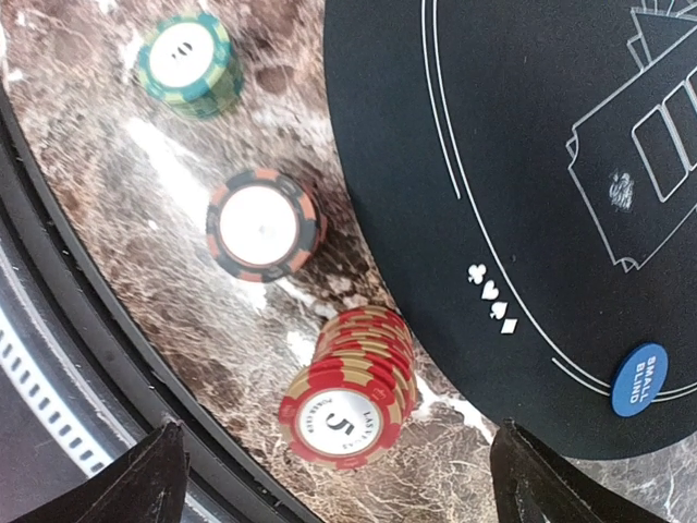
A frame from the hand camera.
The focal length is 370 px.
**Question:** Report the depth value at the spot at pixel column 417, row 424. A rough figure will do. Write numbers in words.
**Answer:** seven inches

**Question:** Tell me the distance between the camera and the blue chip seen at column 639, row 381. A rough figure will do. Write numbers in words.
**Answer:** seven inches

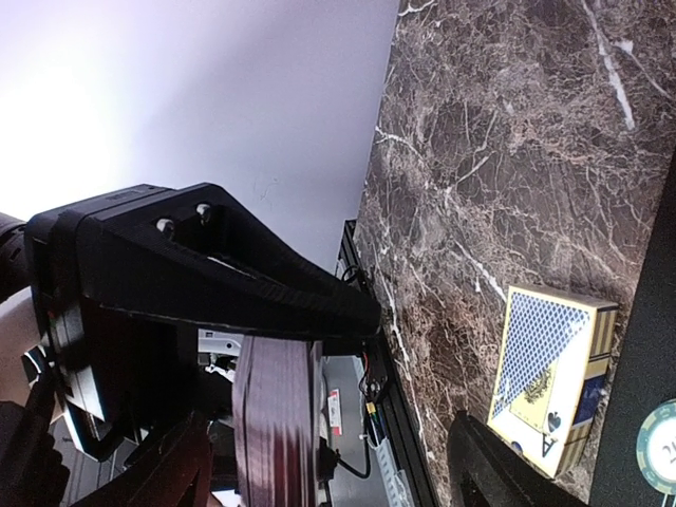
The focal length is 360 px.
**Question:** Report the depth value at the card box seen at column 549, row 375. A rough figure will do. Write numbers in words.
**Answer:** six inches

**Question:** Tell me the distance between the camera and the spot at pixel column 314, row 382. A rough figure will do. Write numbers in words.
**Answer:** three inches

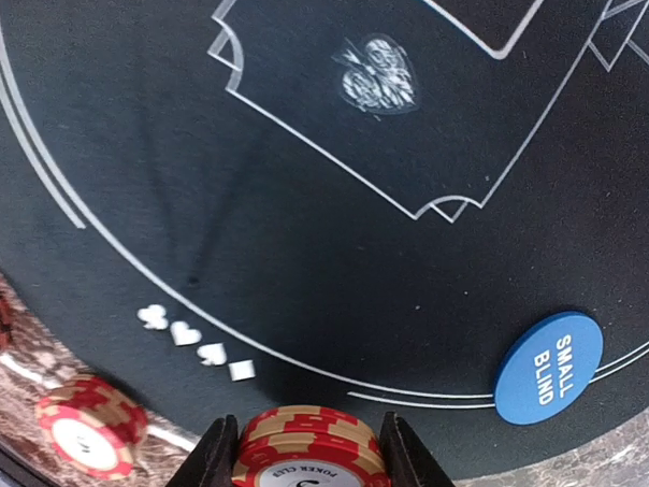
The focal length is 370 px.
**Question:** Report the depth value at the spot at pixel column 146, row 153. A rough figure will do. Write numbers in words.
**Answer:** three inches

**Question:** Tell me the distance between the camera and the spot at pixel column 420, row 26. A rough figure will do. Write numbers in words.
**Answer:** three inches

